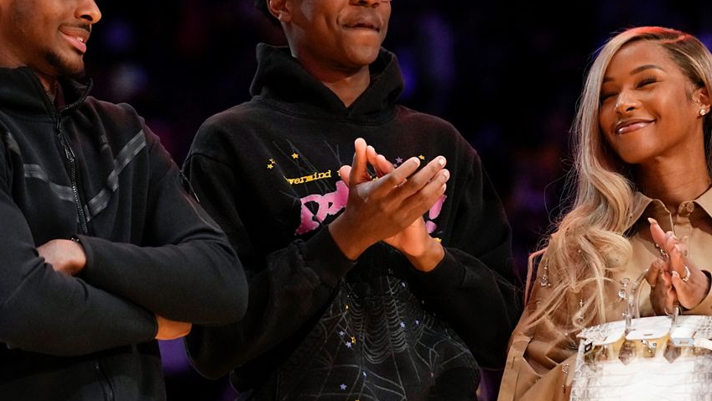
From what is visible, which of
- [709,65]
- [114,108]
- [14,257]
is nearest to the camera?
[14,257]

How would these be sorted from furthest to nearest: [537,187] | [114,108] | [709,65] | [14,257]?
[537,187], [709,65], [114,108], [14,257]

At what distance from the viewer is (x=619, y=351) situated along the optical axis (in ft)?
22.7

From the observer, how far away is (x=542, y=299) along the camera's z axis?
778cm

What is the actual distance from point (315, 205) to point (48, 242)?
163 cm

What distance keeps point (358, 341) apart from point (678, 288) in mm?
919

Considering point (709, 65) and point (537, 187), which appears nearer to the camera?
point (709, 65)

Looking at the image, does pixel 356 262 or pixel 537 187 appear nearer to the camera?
pixel 356 262

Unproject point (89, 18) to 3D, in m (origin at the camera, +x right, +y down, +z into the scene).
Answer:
(-0.65, -0.44, 6.74)

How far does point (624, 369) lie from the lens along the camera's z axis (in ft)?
22.4

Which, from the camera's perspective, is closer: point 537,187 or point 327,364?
point 327,364

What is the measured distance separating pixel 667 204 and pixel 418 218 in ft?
3.84

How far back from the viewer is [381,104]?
818 centimetres

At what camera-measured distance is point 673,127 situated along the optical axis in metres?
7.99

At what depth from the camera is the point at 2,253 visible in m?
5.66

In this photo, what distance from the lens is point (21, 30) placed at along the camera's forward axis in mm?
6567

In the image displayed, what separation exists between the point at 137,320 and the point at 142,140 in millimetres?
901

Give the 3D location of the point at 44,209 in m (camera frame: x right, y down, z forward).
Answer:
(-0.69, 0.02, 6.17)

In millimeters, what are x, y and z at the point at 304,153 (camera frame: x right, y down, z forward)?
(-144, -131, 7784)

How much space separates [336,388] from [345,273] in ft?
1.15

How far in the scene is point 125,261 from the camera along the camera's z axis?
19.6 ft

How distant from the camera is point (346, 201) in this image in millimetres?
7583

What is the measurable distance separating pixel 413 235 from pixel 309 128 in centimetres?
79
